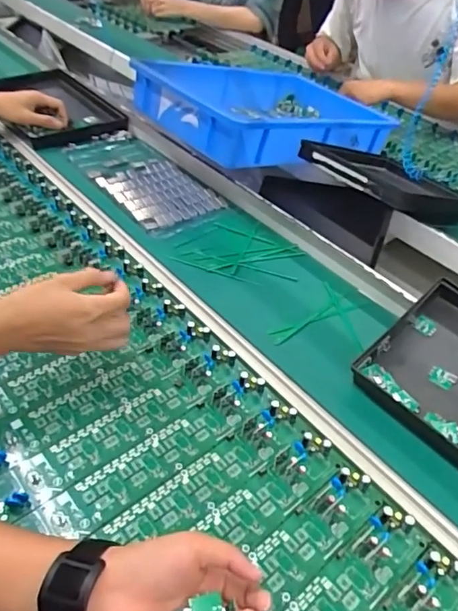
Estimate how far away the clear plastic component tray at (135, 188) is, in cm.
86.2
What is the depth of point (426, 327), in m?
0.596
